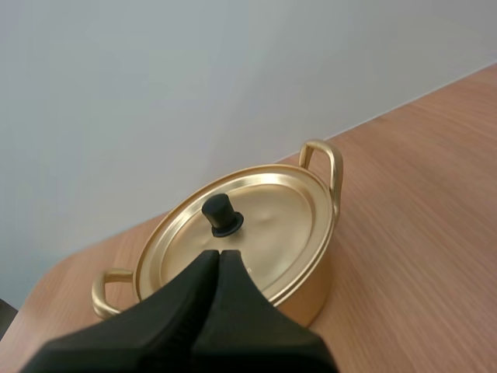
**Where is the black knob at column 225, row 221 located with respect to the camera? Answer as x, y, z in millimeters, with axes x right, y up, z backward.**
[-21, -27, -229]

